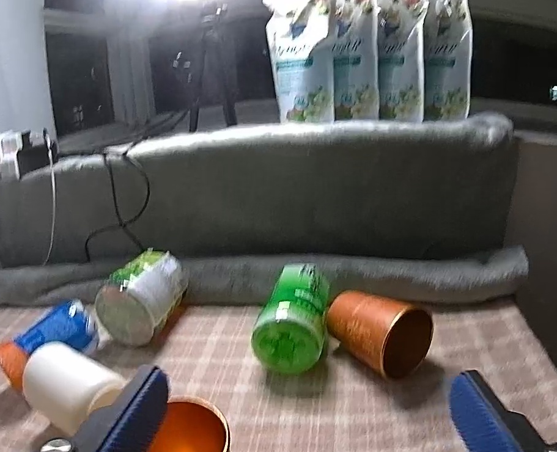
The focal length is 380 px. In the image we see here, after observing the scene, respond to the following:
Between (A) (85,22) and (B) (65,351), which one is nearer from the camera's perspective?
(B) (65,351)

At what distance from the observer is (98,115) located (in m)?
1.099

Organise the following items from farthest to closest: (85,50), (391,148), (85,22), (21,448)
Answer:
(85,50)
(85,22)
(391,148)
(21,448)

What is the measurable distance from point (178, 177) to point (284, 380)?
10.75 inches

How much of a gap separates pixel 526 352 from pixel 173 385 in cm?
35.2

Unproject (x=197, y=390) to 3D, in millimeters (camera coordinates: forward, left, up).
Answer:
(323, 78, -152)

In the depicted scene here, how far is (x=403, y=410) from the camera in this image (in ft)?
0.888

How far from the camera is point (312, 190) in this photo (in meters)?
0.439

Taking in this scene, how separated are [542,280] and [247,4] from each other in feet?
3.565

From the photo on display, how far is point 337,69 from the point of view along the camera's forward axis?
50.1cm

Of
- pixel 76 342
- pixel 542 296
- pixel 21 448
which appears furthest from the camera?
pixel 542 296

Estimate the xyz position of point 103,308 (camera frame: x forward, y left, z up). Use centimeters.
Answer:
(38.0, 19.7, -8.7)

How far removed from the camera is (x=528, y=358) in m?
0.290

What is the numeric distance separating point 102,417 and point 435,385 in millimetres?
294

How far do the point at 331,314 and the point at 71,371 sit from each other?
0.790 ft

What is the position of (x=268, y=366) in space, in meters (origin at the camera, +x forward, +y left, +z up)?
(0.329, 0.011, -0.129)

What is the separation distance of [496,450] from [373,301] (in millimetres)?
261

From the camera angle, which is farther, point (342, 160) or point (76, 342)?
point (342, 160)

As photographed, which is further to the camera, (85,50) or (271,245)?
(85,50)

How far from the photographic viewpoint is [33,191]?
1.620 feet

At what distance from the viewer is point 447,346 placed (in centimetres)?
33.5

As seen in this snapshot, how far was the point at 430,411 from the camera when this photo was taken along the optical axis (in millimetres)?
264

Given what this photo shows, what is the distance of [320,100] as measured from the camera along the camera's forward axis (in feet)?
1.666
